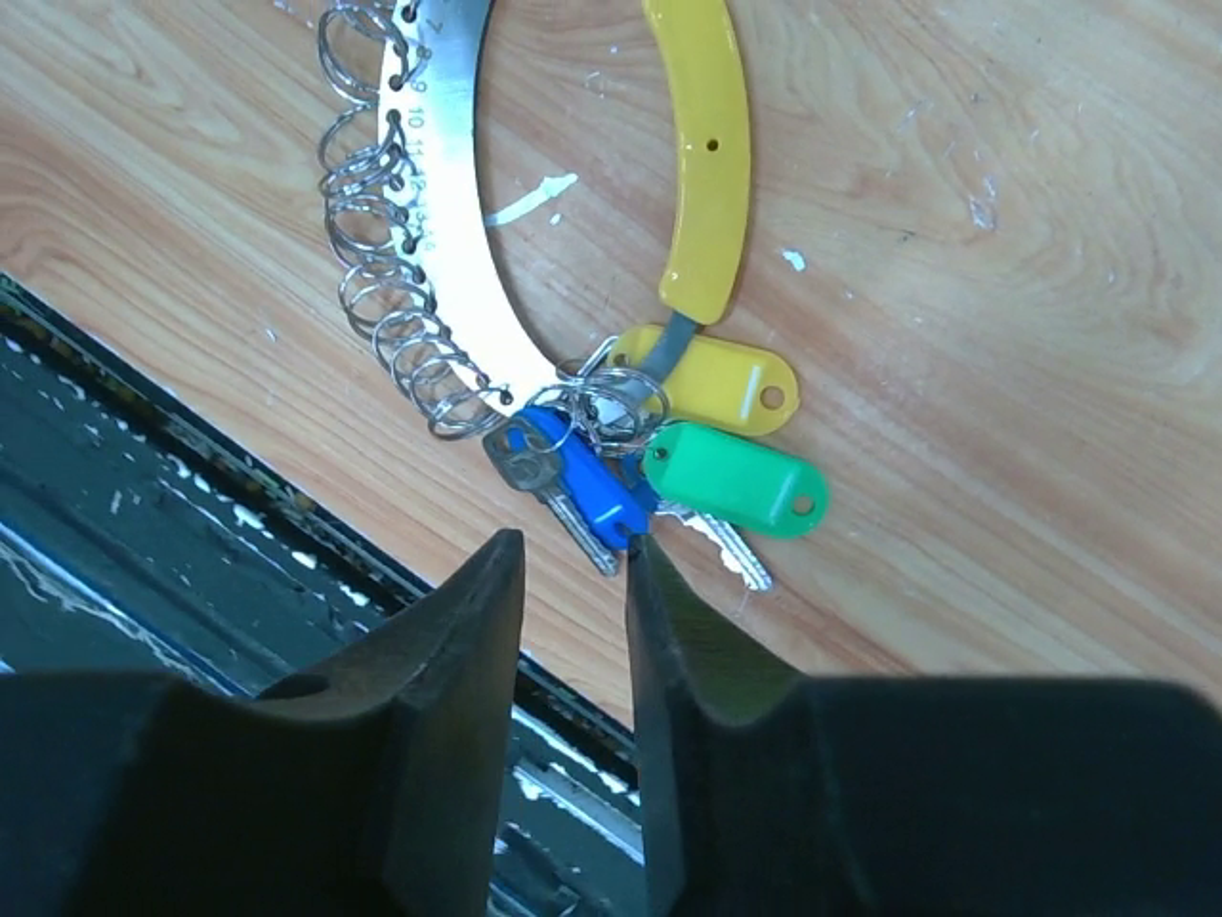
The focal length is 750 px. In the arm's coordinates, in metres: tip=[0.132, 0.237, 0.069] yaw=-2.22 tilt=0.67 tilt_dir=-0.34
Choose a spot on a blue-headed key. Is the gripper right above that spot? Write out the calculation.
Blue-headed key: pixel (613, 514)
Going straight down, the gripper lands at: (622, 485)
Gap right in the picture ≈ -0.003 m
Gap up in the picture ≈ -0.008 m
Picture right, in the arm's axes = (cos(yaw), sin(yaw)) = (cos(-2.22), sin(-2.22)) = (-0.605, -0.797)
Picture up, in the arm's axes = (-sin(yaw), cos(yaw)) = (0.797, -0.605)
Move = gap right × picture right + gap up × picture up = -0.003 × (-0.605, -0.797) + (-0.008) × (0.797, -0.605) = (-0.005, 0.007) m
Target = tip + move = (0.132, 0.237) + (-0.005, 0.007) = (0.127, 0.244) m
Length of the move = √((-0.005)² + 0.007²) = 0.009 m
Lined up (within 0.02 m)? 0.009 < 0.02, so yes
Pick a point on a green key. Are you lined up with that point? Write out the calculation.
Green key: pixel (732, 478)
Going straight down, the gripper lands at: (622, 485)
Gap right in the picture ≈ 0.028 m
Gap up in the picture ≈ 0.004 m
Picture right, in the arm's axes = (cos(yaw), sin(yaw)) = (cos(-2.22), sin(-2.22)) = (-0.605, -0.797)
Picture up, in the arm's axes = (-sin(yaw), cos(yaw)) = (0.797, -0.605)
Move = gap right × picture right + gap up × picture up = 0.028 × (-0.605, -0.797) + 0.004 × (0.797, -0.605) = (-0.014, -0.025) m
Target = tip + move = (0.132, 0.237) + (-0.014, -0.025) = (0.118, 0.212) m
Length of the move = √((-0.014)² + (-0.025)²) = 0.029 m
Lined up (within 0.02 m)? 0.029 ≥ 0.02, so no
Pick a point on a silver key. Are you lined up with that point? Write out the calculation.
Silver key: pixel (739, 558)
Going straight down, the gripper lands at: (622, 485)
Gap right in the picture ≈ 0.032 m
Gap up in the picture ≈ -0.020 m
Picture right, in the arm's axes = (cos(yaw), sin(yaw)) = (cos(-2.22), sin(-2.22)) = (-0.605, -0.797)
Picture up, in the arm's axes = (-sin(yaw), cos(yaw)) = (0.797, -0.605)
Move = gap right × picture right + gap up × picture up = 0.032 × (-0.605, -0.797) + (-0.020) × (0.797, -0.605) = (-0.035, -0.013) m
Target = tip + move = (0.132, 0.237) + (-0.035, -0.013) = (0.097, 0.224) m
Length of the move = √((-0.035)² + (-0.013)²) = 0.037 m
Lined up (within 0.02 m)? 0.037 ≥ 0.02, so no
